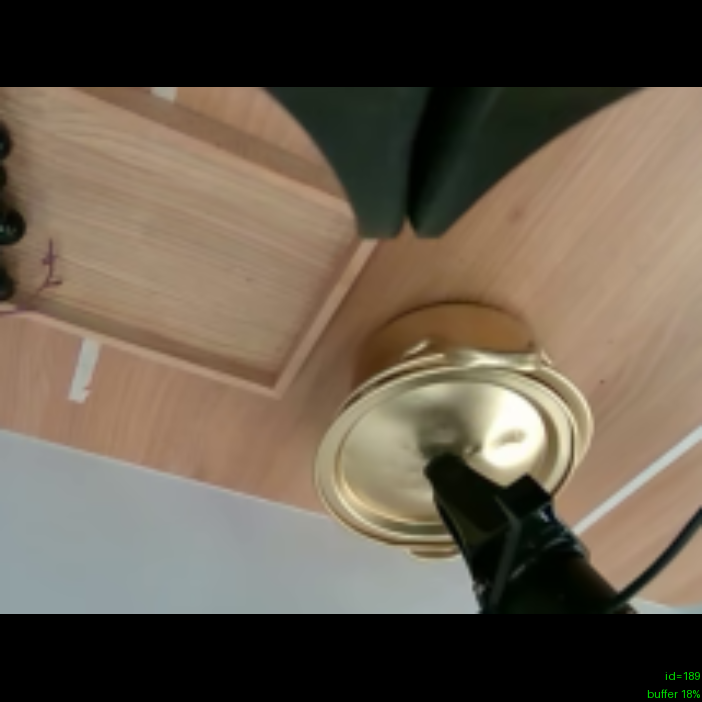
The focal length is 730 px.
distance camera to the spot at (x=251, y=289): 45.4 centimeters.
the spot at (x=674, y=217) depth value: 43.2 centimeters.
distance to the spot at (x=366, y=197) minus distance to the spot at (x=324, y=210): -31.1 centimeters.
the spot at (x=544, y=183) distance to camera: 41.6 centimeters.
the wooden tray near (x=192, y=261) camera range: 43.8 centimeters.
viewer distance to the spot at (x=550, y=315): 48.2 centimeters.
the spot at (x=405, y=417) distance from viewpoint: 44.2 centimeters.
